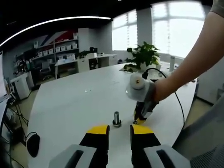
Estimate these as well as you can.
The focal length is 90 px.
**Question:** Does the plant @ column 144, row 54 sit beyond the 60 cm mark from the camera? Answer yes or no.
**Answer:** Yes.

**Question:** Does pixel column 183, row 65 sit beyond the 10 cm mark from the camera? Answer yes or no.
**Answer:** Yes.

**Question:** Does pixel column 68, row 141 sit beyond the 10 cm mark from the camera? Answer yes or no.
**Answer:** Yes.

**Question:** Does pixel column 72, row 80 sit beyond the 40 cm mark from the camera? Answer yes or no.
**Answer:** Yes.

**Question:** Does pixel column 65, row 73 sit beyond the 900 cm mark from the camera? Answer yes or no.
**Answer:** No.

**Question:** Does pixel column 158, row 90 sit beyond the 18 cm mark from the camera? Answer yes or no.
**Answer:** Yes.

